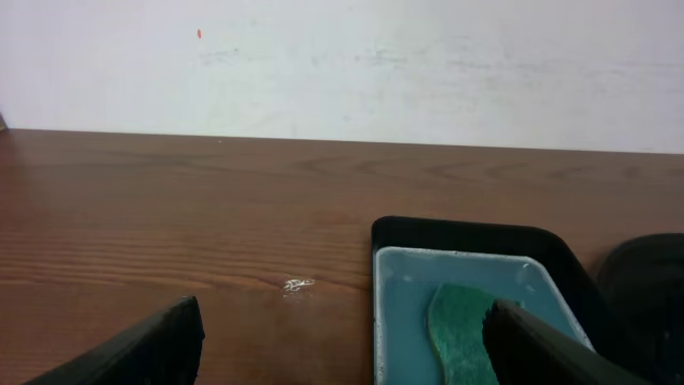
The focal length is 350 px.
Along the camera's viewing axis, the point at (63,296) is 292 millimeters out.
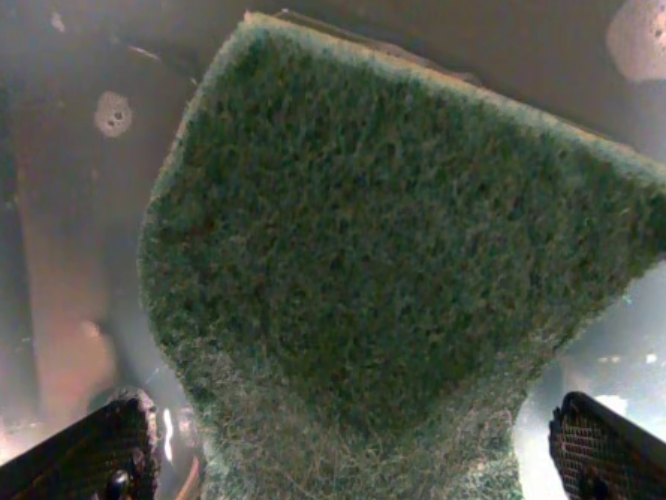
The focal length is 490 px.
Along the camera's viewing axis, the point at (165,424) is 96 millimeters out.
